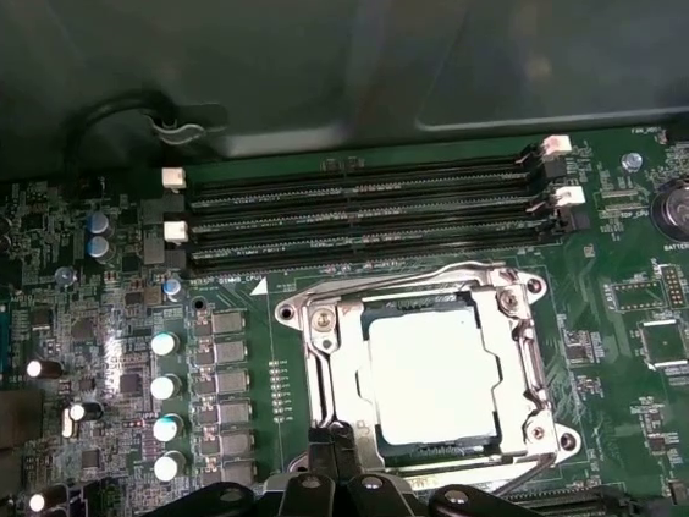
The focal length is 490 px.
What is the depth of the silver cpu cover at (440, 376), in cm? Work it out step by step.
True span ≈ 8.3 cm
Edge pixels: (311, 404), (539, 355)
Span in pixels = √((539 − 311)² + (404 − 355)²) = 233 px
Distance = focal length × true span / span in pixels = 490 × 8.3 / 233 = 17.5 cm
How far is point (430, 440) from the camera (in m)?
0.162
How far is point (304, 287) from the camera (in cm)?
18.1
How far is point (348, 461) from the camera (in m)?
0.131
